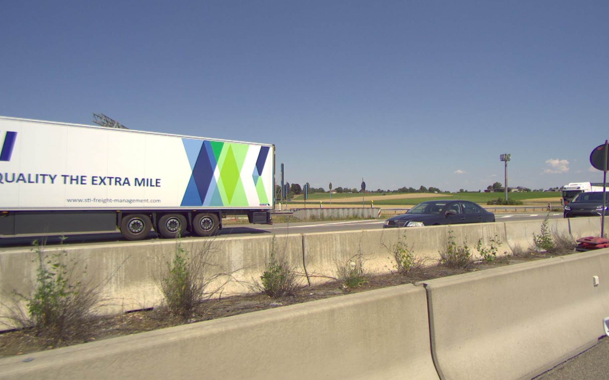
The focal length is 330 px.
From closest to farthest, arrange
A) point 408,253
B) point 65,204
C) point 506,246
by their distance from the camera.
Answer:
point 408,253
point 506,246
point 65,204

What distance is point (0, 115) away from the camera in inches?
404

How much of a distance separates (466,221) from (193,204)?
10.0 metres

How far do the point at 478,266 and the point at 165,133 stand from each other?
11.5m

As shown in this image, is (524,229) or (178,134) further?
(178,134)

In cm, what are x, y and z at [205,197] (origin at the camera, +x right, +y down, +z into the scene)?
(-410, 31, 1348)

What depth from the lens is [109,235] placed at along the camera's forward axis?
13.4m

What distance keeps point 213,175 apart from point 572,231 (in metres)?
12.8

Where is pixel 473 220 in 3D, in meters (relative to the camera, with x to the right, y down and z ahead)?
(4.02, 0.70, 7.79)

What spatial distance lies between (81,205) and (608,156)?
651 inches

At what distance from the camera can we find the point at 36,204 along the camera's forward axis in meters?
10.6

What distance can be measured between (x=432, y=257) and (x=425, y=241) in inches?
14.0

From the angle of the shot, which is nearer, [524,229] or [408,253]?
[408,253]

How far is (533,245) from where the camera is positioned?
874 centimetres

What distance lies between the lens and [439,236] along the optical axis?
7085mm

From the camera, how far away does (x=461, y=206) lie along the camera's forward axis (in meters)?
10.8

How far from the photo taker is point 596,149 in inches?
375

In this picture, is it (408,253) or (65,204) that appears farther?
(65,204)

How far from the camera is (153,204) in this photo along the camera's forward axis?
12453 mm

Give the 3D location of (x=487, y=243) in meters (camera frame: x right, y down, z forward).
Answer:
(4.39, 1.24, 7.87)

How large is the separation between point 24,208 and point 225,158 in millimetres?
6871

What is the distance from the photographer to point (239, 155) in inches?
563

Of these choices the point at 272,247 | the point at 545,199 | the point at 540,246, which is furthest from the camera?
the point at 545,199
